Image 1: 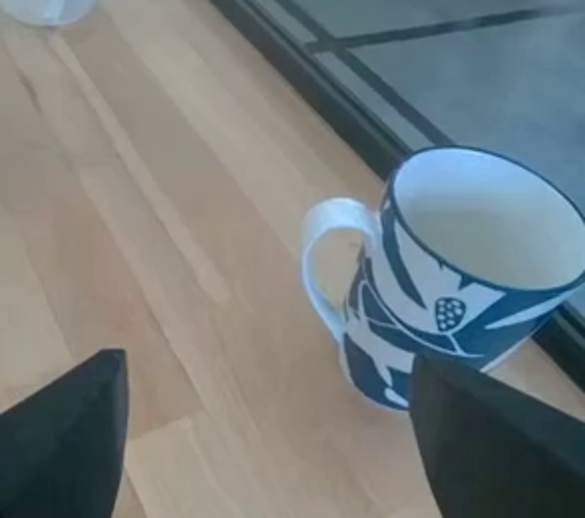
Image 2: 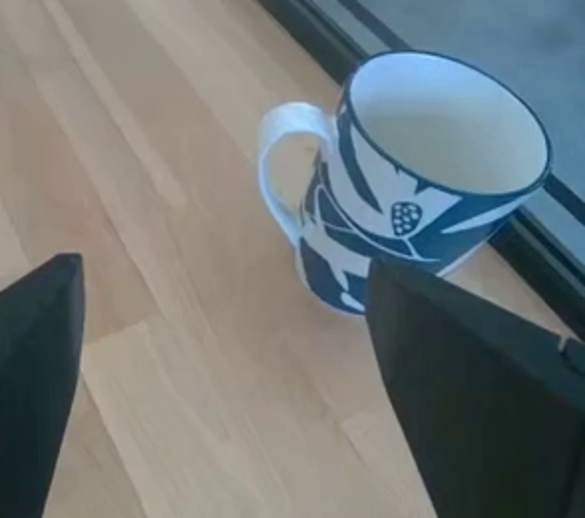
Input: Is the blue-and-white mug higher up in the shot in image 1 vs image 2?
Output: no
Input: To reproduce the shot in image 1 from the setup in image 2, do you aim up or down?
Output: up
